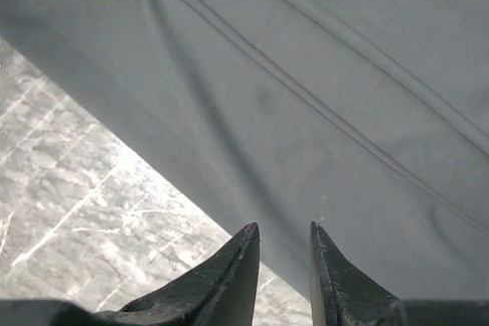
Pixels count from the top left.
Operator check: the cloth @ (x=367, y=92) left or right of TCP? right
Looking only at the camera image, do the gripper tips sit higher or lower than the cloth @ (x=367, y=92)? lower
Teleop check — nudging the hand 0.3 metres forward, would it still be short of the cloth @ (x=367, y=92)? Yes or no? no
